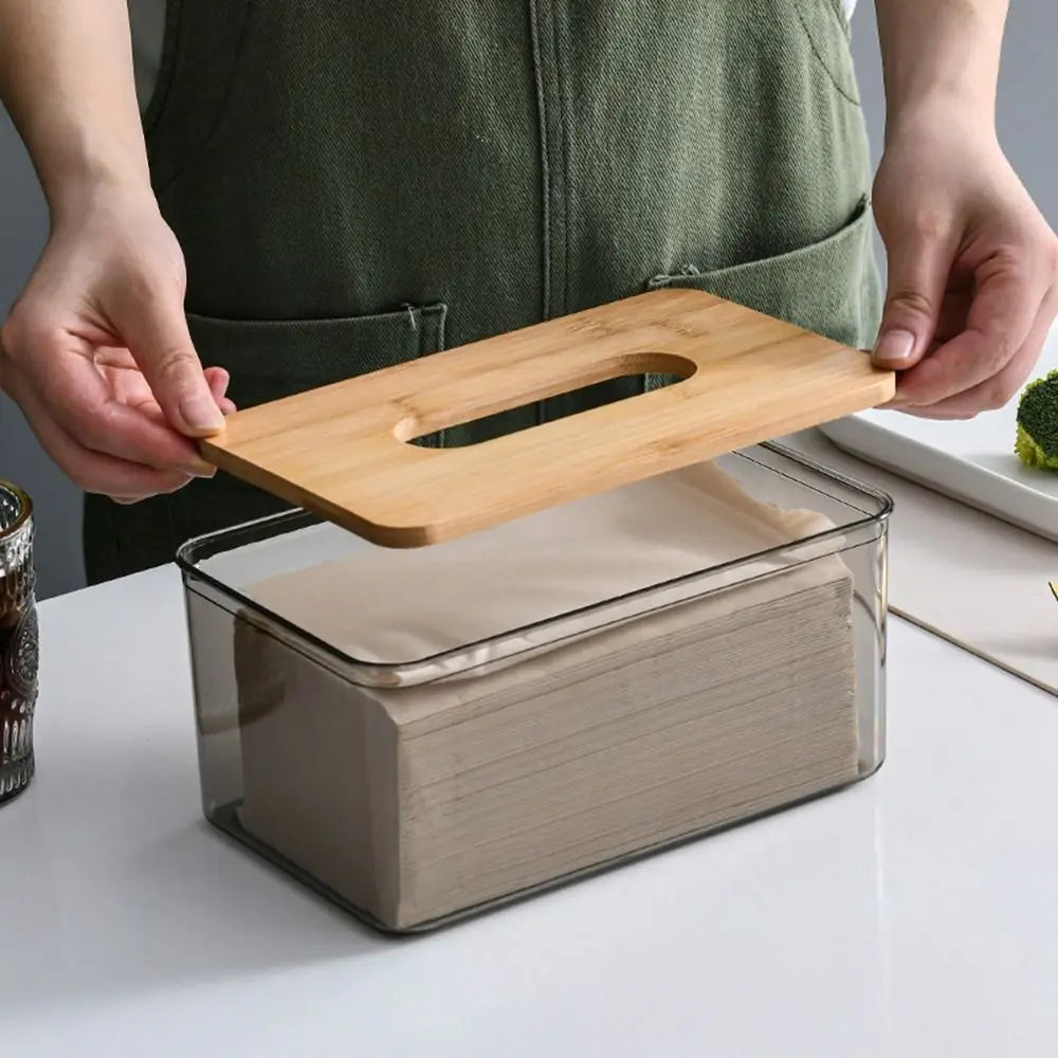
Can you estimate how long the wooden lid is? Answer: About 8.4 inches.
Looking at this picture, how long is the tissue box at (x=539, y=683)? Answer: About 8.7 inches.
